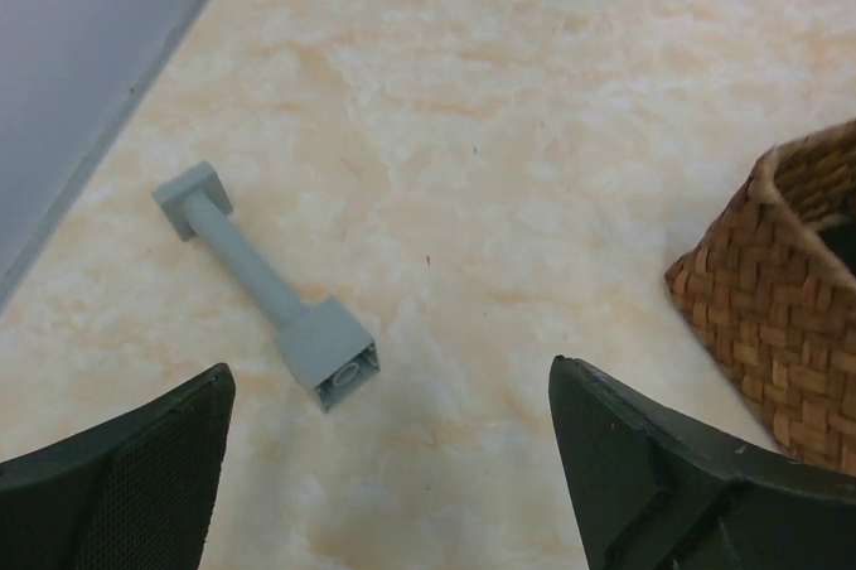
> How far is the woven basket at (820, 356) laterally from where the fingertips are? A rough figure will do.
right by 144 mm
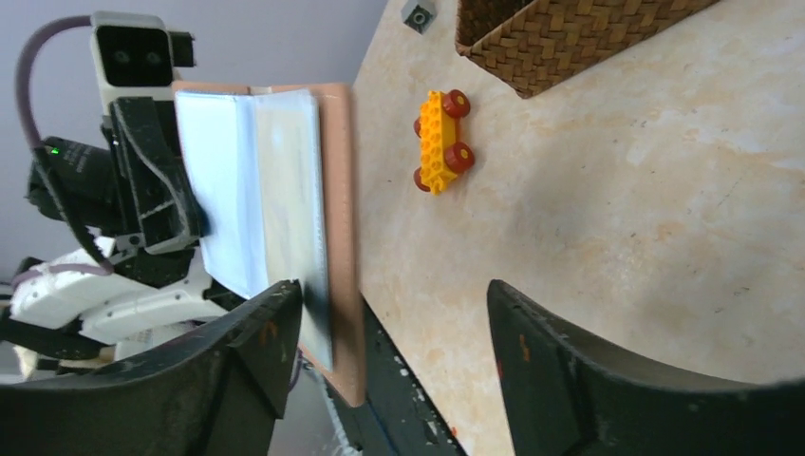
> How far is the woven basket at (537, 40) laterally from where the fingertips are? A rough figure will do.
right by 98 mm
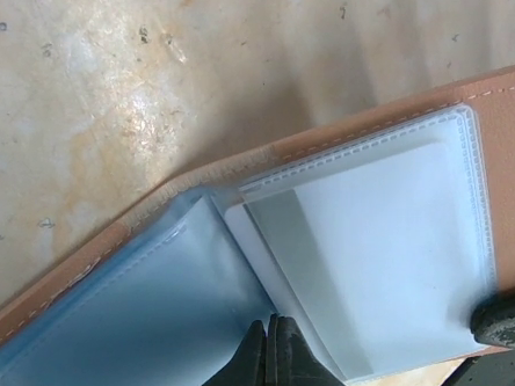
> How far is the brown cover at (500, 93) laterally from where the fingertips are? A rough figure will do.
right by 48 mm
